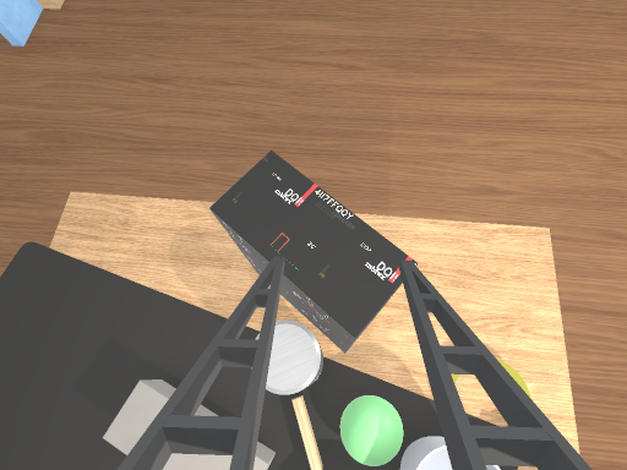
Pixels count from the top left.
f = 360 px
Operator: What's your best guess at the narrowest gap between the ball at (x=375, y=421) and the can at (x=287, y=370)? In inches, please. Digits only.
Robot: 1.7
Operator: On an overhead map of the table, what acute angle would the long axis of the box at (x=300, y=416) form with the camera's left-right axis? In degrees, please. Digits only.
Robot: 72
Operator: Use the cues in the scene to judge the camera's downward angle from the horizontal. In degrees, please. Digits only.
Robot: 69
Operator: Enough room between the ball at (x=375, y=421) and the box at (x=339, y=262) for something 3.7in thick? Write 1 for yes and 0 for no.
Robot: 0
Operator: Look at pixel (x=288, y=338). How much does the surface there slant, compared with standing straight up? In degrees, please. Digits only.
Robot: 90
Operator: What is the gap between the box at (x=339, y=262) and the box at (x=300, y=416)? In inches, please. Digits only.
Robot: 2.8
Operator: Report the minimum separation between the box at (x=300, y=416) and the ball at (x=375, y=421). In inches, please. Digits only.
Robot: 1.2
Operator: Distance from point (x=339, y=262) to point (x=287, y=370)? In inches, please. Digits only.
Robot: 4.9
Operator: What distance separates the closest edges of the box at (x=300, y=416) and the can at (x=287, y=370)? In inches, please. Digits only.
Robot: 0.3
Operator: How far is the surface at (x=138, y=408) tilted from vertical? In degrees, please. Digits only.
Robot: 90
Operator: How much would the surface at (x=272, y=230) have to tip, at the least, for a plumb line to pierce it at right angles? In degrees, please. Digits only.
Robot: 0
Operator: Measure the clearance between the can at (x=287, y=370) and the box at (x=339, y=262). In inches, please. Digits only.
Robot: 0.5
